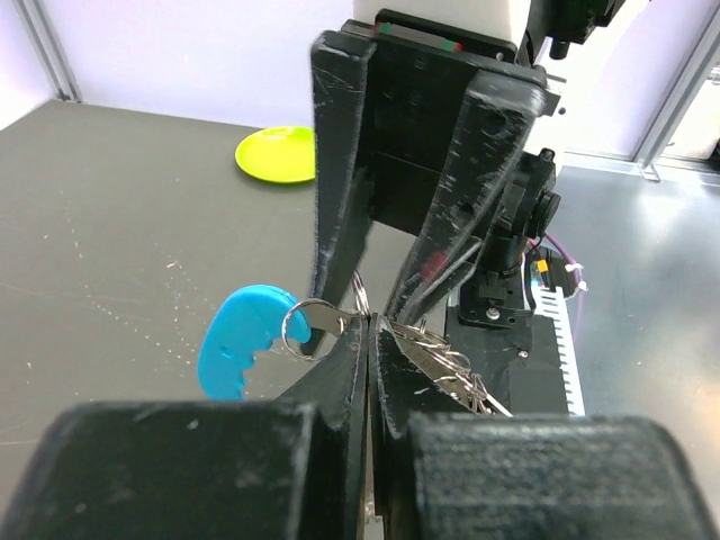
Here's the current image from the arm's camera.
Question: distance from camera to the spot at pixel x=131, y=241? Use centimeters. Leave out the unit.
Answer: 52.1

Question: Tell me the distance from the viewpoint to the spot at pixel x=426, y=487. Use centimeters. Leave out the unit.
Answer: 3.1

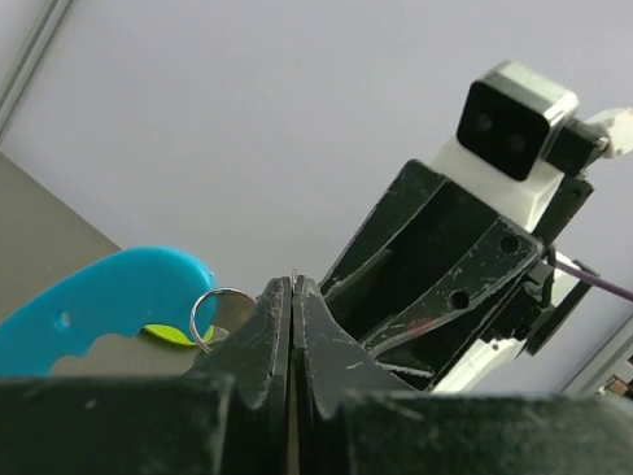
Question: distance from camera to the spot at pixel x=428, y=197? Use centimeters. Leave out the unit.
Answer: 23.4

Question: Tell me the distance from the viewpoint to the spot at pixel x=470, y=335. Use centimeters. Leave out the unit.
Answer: 23.2

